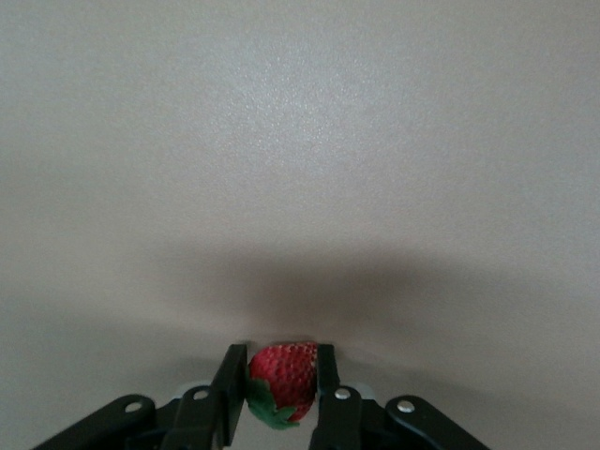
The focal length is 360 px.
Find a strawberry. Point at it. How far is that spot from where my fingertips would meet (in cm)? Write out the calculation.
Where the fingertips would meet: pixel (280, 366), depth ~ 16.4 cm
Strawberry: pixel (282, 370), depth ~ 13.8 cm
Forward = object depth - fingertip depth = 13.8 - 16.4 = -2.6 cm
Right of the fingertips ~ 0.3 cm
Down from the fingertips ~ -0.8 cm
Distance = sqrt(forward**2 + right**2 + down**2) = sqrt((-2.6)**2 + 0.3**2 + (-0.8)**2) = 2.7 cm
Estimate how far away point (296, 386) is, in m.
0.14
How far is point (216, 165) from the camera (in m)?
0.15
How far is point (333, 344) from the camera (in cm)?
15.8
